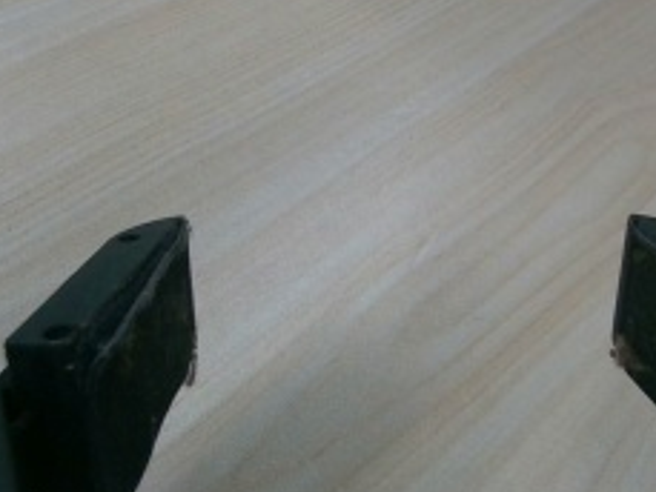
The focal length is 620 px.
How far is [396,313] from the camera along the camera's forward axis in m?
0.147

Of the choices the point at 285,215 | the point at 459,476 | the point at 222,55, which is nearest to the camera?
the point at 459,476

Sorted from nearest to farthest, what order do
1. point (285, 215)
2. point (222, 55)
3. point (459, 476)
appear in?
point (459, 476), point (285, 215), point (222, 55)

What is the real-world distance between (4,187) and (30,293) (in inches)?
1.15

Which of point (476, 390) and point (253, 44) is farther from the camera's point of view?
point (253, 44)

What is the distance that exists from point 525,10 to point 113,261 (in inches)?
7.14

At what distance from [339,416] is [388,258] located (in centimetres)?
4.0

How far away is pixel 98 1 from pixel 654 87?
0.588 ft

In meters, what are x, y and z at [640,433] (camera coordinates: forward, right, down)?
(0.140, 0.071, 0.043)

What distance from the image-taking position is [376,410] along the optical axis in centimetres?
13.5

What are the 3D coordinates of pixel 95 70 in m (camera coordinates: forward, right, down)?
(0.170, -0.063, -0.048)

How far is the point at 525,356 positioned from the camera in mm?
146

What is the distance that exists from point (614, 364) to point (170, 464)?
0.337 feet

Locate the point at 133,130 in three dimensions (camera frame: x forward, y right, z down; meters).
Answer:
(0.162, -0.050, -0.030)

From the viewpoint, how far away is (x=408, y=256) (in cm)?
15.5

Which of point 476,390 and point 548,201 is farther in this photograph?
point 548,201

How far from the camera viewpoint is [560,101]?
19.0 centimetres

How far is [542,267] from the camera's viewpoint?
6.24 inches

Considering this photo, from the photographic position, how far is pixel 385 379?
139mm

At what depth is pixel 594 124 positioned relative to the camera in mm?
187

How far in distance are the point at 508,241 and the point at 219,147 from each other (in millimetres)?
80

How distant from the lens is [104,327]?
0.070 m
